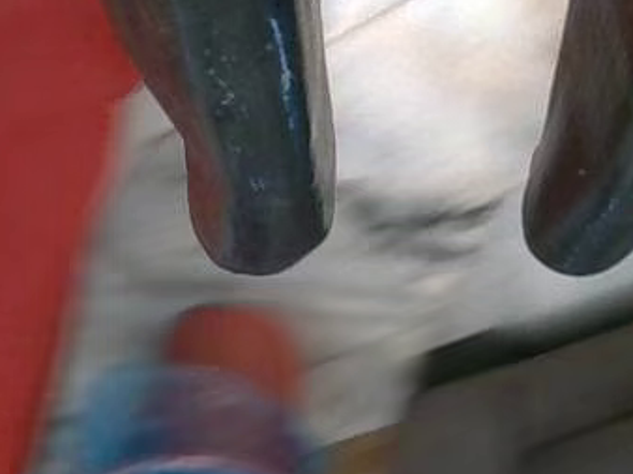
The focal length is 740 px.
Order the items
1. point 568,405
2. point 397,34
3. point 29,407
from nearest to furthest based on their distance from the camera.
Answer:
point 29,407 → point 397,34 → point 568,405

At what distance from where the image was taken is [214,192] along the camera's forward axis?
0.248 ft

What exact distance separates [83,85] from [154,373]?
0.43 meters

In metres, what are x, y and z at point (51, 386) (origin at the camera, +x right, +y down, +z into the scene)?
(-0.158, 0.090, 0.453)

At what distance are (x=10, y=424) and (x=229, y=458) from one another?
1.415 feet

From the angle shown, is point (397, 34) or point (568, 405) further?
point (568, 405)

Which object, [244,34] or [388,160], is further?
[388,160]

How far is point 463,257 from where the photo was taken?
93.8 centimetres

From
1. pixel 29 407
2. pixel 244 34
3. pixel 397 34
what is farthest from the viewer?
pixel 397 34

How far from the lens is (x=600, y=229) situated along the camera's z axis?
8.3cm

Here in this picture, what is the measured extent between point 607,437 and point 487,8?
482mm

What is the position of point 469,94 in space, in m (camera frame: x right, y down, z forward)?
(0.162, -0.150, 0.776)

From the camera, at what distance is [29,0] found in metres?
0.52

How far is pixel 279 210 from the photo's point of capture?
7.9cm

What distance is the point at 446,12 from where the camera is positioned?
2.348ft

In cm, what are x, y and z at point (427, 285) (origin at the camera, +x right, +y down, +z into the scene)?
(15.0, 6.6, 98.2)

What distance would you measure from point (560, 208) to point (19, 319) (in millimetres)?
414

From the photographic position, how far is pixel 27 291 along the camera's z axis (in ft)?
1.49

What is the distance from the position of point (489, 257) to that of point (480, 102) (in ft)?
0.77

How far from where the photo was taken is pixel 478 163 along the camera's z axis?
2.737 ft

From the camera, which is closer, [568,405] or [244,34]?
[244,34]

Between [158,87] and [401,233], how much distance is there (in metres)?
0.86

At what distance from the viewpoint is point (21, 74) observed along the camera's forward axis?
500 mm
